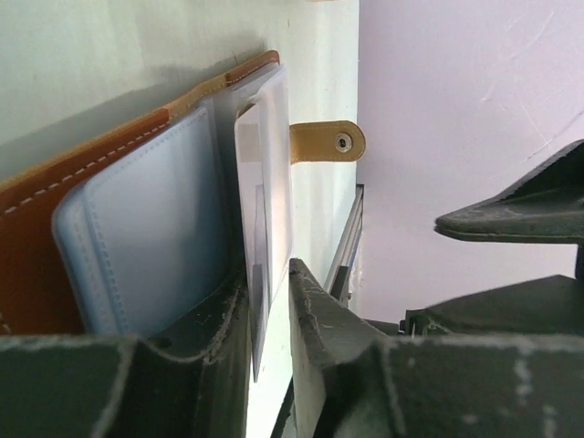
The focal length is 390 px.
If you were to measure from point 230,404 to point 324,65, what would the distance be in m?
0.28

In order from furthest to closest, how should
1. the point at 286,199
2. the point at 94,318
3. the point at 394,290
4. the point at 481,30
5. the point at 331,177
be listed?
the point at 394,290
the point at 481,30
the point at 331,177
the point at 286,199
the point at 94,318

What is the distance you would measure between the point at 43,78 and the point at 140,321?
51 mm

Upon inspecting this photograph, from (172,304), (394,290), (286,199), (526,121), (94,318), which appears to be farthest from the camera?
(394,290)

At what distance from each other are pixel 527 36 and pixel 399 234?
1.056 feet

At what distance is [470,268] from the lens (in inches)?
25.62

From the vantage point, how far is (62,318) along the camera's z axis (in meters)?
0.07

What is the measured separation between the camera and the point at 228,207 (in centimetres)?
12.6

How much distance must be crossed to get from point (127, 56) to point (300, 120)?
0.16 metres

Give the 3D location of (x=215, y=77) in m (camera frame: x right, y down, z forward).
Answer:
(-0.024, -0.045, 0.123)

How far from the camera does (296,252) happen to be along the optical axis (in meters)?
0.26

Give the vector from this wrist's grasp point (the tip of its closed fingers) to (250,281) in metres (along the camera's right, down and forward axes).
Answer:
(-0.005, 0.001, -0.028)

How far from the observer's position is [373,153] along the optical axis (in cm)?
61.1

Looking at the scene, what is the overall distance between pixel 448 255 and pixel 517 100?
0.25 metres

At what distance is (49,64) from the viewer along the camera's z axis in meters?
0.07

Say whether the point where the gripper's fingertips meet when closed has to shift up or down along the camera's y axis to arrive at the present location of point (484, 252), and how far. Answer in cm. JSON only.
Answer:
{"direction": "down", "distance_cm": 3.5}

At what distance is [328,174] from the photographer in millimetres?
349

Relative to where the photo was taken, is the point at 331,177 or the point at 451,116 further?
the point at 451,116

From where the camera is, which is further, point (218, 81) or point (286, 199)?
point (286, 199)

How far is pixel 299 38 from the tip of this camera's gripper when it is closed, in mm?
146

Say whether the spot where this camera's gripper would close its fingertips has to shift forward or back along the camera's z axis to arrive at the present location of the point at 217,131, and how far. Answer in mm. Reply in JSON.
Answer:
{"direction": "back", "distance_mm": 34}

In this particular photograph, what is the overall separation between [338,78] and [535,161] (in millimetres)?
352

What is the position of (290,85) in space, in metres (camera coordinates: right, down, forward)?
(-0.001, -0.074, 0.218)

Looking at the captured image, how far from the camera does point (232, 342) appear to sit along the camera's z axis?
76mm

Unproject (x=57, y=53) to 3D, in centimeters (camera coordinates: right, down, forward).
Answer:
(-4.4, -3.1, 7.1)

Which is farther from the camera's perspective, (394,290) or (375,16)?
(394,290)

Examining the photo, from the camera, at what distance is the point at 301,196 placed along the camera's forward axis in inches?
10.31
